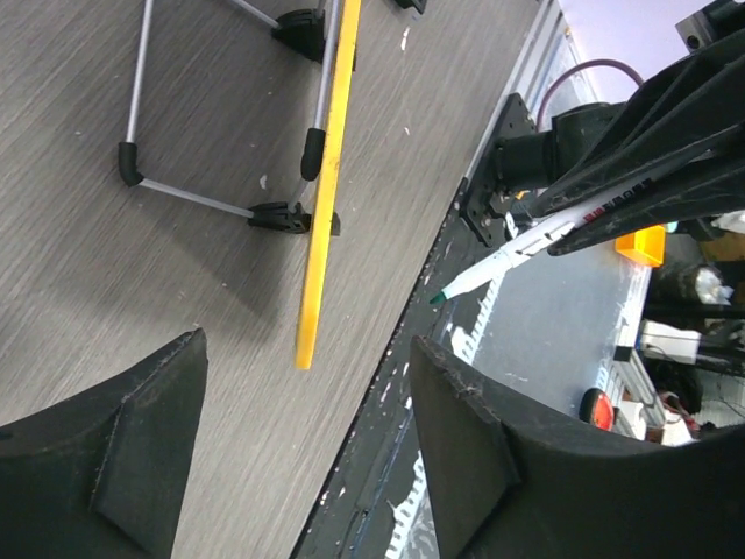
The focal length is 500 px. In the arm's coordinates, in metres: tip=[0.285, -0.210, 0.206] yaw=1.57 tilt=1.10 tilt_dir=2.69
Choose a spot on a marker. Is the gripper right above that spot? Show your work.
Marker: at (548, 232)
Spot straight below the gripper: (97, 327)
Gap right in the picture: about 0.104 m
Gap up in the picture: about 0.040 m
Picture right, in the arm's axes = (cos(yaw), sin(yaw)) = (cos(1.57), sin(1.57)) = (0.001, 1.000)
Picture up, in the arm's axes = (-sin(yaw), cos(yaw)) = (-1.000, 0.001)
Move = gap right * picture right + gap up * picture up = 0.104 * (0.001, 1.000) + 0.040 * (-1.000, 0.001) = (-0.040, 0.104) m
Target = tip + move = (0.285, -0.210) + (-0.040, 0.104) = (0.245, -0.106) m
Distance to move = sqrt((-0.040)^2 + 0.104^2) = 0.111 m
Lined up (within 0.02 m)? 0.111 >= 0.02, so no
